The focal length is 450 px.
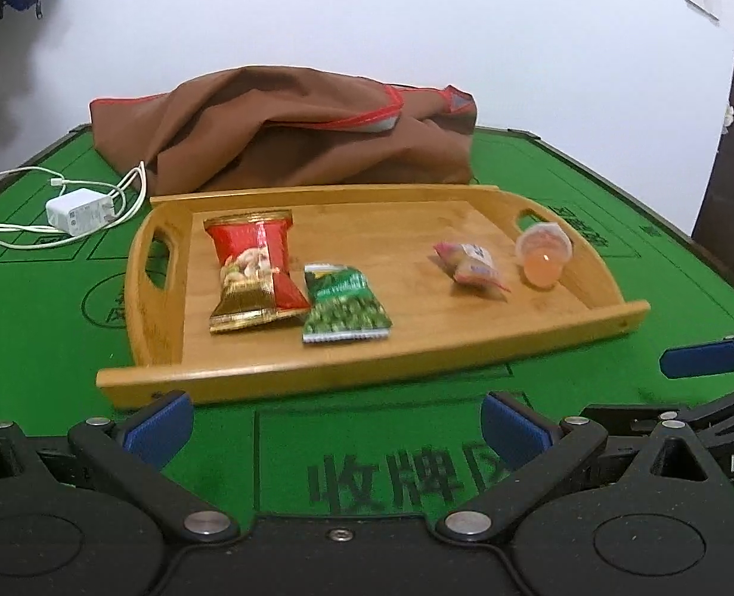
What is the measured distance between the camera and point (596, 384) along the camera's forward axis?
0.875 ft

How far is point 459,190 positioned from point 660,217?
13.96 inches

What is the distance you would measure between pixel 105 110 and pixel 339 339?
2.122 ft

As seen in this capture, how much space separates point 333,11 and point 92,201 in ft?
2.056

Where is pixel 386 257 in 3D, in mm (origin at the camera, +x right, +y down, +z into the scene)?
(16, -33, 359)

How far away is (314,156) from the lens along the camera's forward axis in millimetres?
432

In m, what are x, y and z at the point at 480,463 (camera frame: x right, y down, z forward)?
(0.059, 0.084, 0.211)

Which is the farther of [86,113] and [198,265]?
[86,113]

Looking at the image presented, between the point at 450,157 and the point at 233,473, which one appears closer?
the point at 233,473

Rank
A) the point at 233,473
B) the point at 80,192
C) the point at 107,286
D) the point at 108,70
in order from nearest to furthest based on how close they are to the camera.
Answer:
the point at 233,473 < the point at 107,286 < the point at 80,192 < the point at 108,70

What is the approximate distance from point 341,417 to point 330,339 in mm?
47

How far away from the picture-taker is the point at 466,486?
19.9 centimetres

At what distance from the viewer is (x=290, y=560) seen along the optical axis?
53mm

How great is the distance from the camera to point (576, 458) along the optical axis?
0.260ft

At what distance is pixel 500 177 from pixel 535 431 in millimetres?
577

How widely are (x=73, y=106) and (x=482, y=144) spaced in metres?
0.841

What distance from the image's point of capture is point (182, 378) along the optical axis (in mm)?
204

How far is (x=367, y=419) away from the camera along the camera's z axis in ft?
0.756

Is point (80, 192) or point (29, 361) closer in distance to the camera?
point (29, 361)

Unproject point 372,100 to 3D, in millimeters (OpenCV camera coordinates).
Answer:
(8, -219, 461)

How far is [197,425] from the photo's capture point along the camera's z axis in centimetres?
21.3

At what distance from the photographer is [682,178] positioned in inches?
42.50

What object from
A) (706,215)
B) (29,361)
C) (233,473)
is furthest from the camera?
(706,215)
